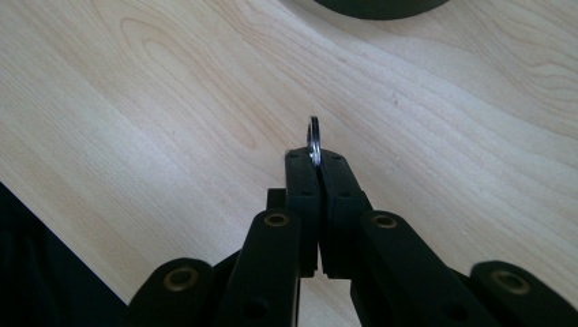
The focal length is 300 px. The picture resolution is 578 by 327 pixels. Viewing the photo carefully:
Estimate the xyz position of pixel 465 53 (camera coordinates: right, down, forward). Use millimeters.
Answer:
(109, -68, 182)

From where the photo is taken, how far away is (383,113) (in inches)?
7.25

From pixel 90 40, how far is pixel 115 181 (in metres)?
0.10

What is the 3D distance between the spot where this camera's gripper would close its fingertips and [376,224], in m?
0.04

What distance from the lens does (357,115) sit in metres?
0.18

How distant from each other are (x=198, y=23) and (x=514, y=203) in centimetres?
22.8

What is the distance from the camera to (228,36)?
192mm

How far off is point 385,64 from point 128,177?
0.18 meters

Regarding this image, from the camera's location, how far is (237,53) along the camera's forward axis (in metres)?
0.19

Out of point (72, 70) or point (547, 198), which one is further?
point (72, 70)

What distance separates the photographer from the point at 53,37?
0.20 m

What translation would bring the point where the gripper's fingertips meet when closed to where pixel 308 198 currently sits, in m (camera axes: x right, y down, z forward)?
(-0.003, 0.003, -0.034)

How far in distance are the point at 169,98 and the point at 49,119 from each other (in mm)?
85

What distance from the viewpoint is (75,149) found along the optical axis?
0.20m

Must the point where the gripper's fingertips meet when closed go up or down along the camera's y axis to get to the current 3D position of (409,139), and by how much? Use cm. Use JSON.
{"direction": "up", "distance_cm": 2.1}

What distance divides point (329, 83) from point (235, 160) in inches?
3.02

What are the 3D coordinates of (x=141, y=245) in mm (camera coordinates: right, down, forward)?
(-96, 54, 192)

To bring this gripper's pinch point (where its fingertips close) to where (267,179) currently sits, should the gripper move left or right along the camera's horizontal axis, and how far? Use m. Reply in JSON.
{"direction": "left", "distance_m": 0.022}

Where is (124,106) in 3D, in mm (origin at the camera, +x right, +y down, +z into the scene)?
(-109, -37, 196)

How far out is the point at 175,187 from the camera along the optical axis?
19.2 centimetres

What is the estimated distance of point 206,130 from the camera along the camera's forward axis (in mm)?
191

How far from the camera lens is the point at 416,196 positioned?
182mm
